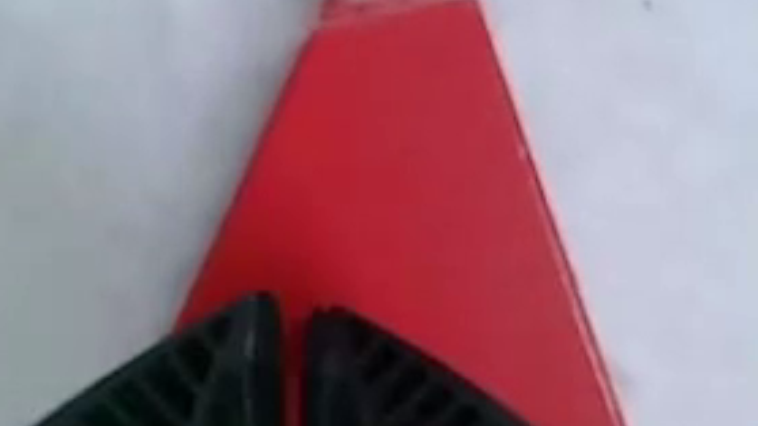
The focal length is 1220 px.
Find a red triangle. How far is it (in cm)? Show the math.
Position in the image: (398, 137)
Opposite edges: (188, 298), (542, 176)
Span in the image = sqrt((542 - 188)^2 + (298 - 176)^2) = 374 px
Physical span ≈ 4.0 cm
Distance = focal length * physical span / span in the image = 1220 * 4.0 / 374 = 13.0 cm
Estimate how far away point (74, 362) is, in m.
0.134
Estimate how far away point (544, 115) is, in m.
0.130
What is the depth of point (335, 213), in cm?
12.9
